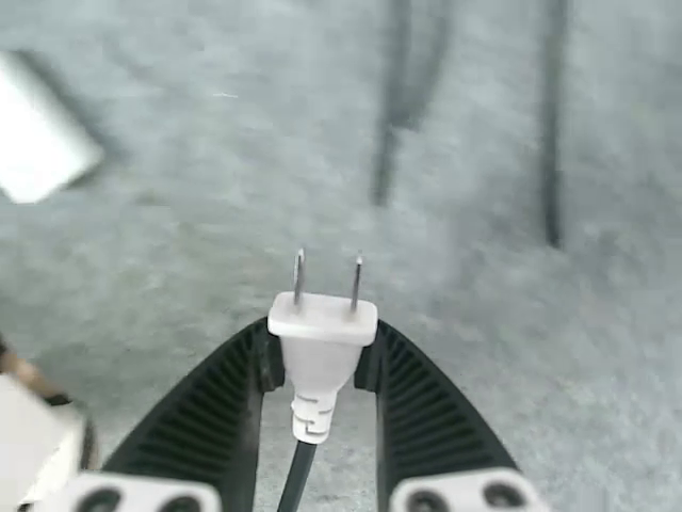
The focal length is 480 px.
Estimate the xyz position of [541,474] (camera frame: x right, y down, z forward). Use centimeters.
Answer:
(11.2, 12.7, 28.2)

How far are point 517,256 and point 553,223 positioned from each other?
21 mm

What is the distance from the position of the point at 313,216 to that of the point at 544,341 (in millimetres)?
133

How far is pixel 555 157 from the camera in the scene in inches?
8.07

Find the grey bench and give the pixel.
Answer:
[510,268]

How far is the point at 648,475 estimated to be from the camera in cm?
28.5

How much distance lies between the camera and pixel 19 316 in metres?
0.23

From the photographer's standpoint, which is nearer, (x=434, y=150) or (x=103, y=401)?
(x=434, y=150)

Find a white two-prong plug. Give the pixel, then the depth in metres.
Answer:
(321, 357), 0.117 metres

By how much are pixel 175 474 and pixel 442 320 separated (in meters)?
0.17

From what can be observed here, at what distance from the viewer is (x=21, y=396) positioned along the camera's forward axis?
21.7 centimetres

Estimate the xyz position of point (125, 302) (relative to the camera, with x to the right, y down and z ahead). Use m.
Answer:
(-0.105, 0.021, 0.226)

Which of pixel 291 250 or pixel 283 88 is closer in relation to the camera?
pixel 283 88

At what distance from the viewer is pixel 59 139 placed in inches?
7.35

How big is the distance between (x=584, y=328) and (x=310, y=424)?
169mm

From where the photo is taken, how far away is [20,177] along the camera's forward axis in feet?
0.60

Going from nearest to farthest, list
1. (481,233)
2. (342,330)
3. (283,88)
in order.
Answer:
(342,330) < (283,88) < (481,233)

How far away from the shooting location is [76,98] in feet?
0.62

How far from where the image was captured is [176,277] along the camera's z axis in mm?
222
